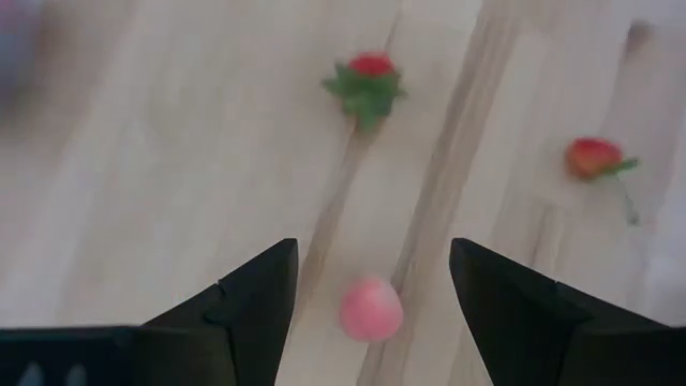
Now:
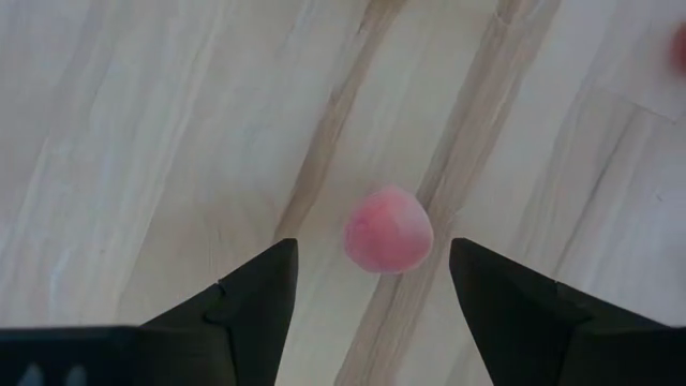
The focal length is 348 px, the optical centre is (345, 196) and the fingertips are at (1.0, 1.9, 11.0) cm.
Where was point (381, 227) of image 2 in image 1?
[363, 304]
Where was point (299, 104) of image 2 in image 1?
[303, 213]
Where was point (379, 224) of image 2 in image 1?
[362, 302]
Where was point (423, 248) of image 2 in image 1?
[397, 319]
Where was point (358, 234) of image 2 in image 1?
[348, 311]
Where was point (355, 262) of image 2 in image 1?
[347, 333]
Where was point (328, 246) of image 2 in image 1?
[327, 320]
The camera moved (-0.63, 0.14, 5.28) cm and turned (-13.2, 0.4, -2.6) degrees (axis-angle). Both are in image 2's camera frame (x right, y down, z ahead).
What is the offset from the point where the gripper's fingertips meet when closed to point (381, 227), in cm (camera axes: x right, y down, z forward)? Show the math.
In image 1: (363, 304)
Lens distortion: small
Corrected for the turn = (363, 304) rotated by (13.2, -0.4, 2.6) degrees = (357, 221)
Parallax in x = 357 - 381 = -24 px
Pixels from centre = 357 - 345 = 12 px
Depth = (focal length × move right - pixels from centre × move ahead) / parallax = (348 × (-0.63) - 12 × 5.28) / (-24) = (-219.24 - 63.36) / (-24) = -282.6 / (-24) = 11.8 cm
Right of the camera = (x - centre x) × depth / focal length = (381 - 345) × 11.8 / 348 = 1.2 cm
Down from the camera = (y - centre y) × depth / focal length = (227 - 196) × 11.8 / 348 = 1.1 cm
Offset = (right, down, depth) - fingertips = (1.2, 1.1, 11.8) - (1.0, 1.9, 11.0) = (0.2, -0.8, 0.8) cm
Between the fingers? maybe
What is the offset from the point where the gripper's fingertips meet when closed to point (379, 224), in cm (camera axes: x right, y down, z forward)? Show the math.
In image 1: (362, 302)
Lens distortion: small
Corrected for the turn = (362, 302) rotated by (13.2, -0.4, 2.6) degrees = (356, 219)
Parallax in x = 356 - 379 = -23 px
Pixels from centre = 356 - 345 = 11 px
Depth = (focal length × move right - pixels from centre × move ahead) / parallax = (348 × (-0.63) - 11 × 5.28) / (-23) = (-219.24 - 58.08) / (-23) = -277.32 / (-23) = 12.1 cm
Right of the camera = (x - centre x) × depth / focal length = (379 - 345) × 12.1 / 348 = 1.2 cm
Down from the camera = (y - centre y) × depth / focal length = (224 - 196) × 12.1 / 348 = 1.0 cm
Offset = (right, down, depth) - fingertips = (1.2, 1.0, 12.1) - (1.0, 1.9, 11.0) = (0.2, -0.9, 1.1) cm
Between the fingers? maybe
